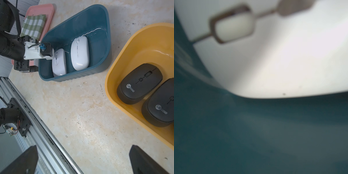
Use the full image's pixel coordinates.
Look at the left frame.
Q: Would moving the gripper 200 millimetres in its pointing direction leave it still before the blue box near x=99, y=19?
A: Yes.
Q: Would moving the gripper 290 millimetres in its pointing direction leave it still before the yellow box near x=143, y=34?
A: No.
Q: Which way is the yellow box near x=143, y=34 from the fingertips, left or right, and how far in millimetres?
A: right 114
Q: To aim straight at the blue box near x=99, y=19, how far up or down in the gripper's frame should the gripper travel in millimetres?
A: up 132
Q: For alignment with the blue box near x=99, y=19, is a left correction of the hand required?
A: No.
